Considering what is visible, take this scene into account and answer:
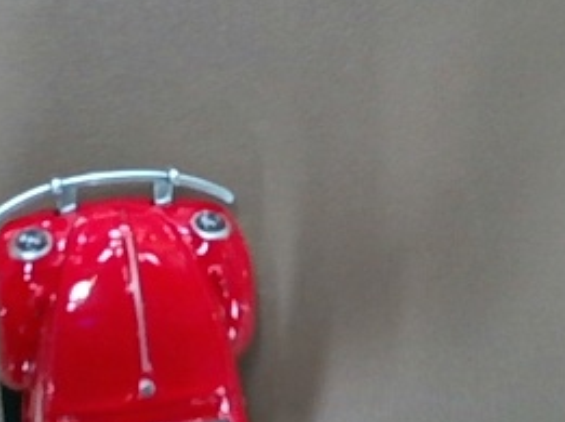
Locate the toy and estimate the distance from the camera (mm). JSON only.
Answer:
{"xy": [130, 390], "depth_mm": 135}

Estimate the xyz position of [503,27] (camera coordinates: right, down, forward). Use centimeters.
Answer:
(4.0, -3.4, 16.1)

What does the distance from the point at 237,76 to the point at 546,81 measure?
0.06m

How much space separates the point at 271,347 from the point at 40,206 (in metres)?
0.05

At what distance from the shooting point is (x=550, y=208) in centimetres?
16.9

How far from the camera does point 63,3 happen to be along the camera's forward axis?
15.0cm

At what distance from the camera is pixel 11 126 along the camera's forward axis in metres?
0.15

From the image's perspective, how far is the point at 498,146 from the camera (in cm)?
16.5

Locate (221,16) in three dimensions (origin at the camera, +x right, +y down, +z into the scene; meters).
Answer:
(-0.011, -0.036, 0.154)

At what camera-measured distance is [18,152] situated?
15.4 cm

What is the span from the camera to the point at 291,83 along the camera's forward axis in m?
0.16

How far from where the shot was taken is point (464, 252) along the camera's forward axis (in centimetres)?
16.9

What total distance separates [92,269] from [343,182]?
5.3 centimetres

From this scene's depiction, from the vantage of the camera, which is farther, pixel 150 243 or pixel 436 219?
pixel 436 219

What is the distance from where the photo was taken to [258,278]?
0.16 meters

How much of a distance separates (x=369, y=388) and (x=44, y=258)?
0.233ft

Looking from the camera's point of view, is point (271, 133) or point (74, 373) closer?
point (74, 373)
